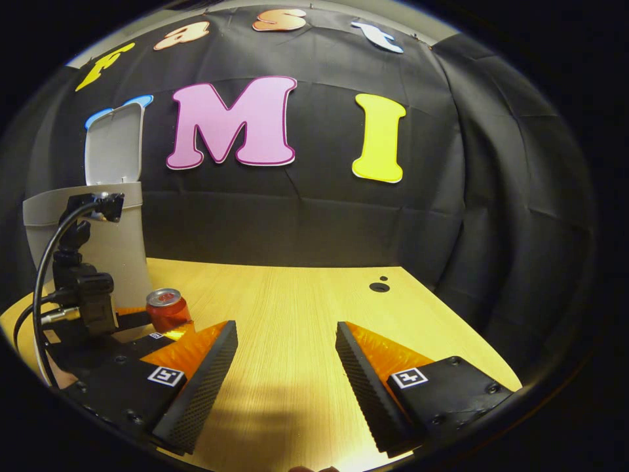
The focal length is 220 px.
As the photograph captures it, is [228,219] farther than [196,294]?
Yes

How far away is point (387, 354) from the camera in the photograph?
0.09 metres

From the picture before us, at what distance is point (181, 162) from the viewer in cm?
41.6

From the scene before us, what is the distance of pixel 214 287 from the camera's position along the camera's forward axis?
0.43 metres

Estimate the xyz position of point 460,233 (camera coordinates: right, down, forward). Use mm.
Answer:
(532, -18, 615)

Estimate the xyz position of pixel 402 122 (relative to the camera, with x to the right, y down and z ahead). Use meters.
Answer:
(0.267, -0.365, 0.476)

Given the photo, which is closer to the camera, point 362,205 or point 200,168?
point 200,168

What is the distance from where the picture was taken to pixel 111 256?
0.18m

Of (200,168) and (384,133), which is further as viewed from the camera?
(384,133)

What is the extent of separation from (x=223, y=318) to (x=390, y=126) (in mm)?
652

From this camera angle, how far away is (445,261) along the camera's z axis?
0.66 m

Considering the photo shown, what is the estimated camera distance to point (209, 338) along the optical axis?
10.2 centimetres

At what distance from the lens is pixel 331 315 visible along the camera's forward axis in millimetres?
379

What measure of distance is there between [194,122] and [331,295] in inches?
22.95

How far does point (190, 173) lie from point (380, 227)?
1.745ft

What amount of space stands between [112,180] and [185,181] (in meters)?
0.21

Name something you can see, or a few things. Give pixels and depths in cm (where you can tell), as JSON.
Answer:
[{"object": "bin", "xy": [124, 242], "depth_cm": 20.9}, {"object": "black cable", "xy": [46, 262]}, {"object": "can", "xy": [167, 309], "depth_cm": 19.0}]

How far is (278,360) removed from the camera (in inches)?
9.81
